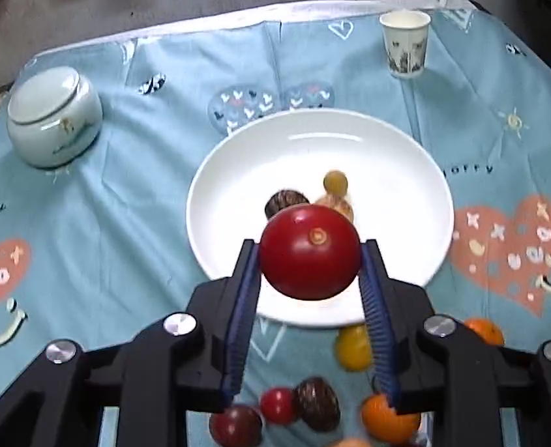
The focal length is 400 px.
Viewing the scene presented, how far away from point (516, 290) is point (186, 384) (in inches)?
14.24

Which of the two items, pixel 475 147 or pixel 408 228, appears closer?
pixel 408 228

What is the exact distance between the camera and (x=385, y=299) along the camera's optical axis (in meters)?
0.095

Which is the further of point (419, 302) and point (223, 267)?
point (223, 267)

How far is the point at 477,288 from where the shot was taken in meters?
0.342

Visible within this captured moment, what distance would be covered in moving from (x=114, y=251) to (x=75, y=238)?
0.053m

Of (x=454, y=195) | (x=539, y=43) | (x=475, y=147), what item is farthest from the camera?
(x=539, y=43)

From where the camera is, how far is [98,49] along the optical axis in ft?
2.007

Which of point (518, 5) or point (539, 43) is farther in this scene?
point (539, 43)

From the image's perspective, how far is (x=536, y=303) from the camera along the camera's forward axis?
32.5cm

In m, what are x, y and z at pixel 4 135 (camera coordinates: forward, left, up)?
(0.492, 0.411, 0.108)

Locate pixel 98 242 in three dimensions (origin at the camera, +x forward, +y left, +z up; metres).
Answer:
(0.397, 0.187, -0.026)

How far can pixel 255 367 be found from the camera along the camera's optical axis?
12.79 inches

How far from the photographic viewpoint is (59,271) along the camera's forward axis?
37.7 cm

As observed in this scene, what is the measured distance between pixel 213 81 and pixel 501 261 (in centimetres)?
43.8

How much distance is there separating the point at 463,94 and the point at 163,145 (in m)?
0.406

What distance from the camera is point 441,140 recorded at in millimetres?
448

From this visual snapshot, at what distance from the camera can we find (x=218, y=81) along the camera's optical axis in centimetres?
53.8

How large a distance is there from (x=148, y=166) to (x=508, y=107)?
0.475 m

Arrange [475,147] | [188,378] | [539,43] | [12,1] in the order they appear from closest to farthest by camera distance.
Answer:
[188,378] → [475,147] → [12,1] → [539,43]

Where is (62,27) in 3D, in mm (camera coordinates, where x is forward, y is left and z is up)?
(991, 667, 557)

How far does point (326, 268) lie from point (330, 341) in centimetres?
23.8

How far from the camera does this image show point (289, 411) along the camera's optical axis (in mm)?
281
